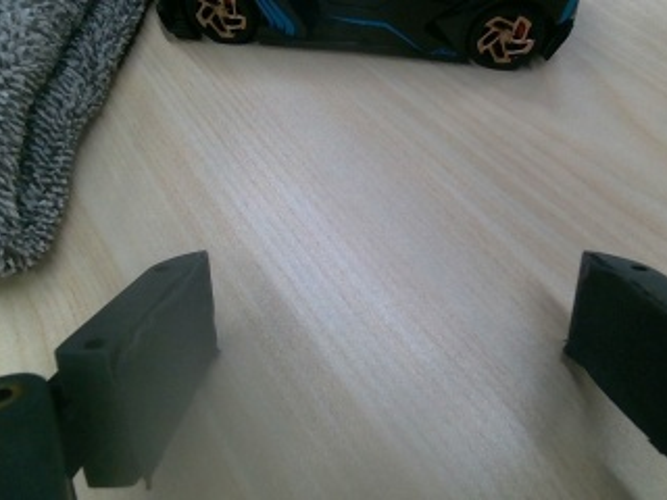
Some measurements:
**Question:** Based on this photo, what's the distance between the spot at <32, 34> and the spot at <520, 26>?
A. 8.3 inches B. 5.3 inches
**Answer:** B

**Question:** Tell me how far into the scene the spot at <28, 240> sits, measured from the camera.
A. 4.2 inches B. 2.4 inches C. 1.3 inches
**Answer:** A

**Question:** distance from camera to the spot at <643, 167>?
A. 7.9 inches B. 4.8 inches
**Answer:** B

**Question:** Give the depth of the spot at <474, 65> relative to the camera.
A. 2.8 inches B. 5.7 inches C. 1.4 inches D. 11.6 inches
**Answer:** B

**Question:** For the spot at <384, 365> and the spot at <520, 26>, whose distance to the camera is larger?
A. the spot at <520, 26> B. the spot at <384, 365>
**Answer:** A

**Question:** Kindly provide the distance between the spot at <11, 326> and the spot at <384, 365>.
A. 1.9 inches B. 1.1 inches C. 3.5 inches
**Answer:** C

